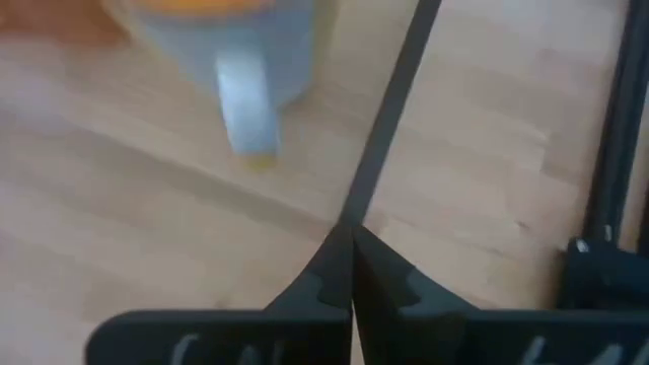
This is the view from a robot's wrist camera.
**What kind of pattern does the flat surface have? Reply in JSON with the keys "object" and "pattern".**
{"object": "flat surface", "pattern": "light wood grain"}

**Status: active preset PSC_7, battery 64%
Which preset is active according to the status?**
PSC_7

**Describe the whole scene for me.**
The camera looks down at a light wooden surface, with the black gripper's fingers at the bottom of the view. A blurry grey-blue object with orange at its top and a pale strip like a handle is near the top left. A dark strip runs up from behind the gripper's tip, and there is a black bar on the right.

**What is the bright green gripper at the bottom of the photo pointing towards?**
The gripper is black, not green, and its tip points up towards a dark strip on the wooden surface.

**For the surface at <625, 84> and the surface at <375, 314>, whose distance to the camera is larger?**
surface at <625, 84>

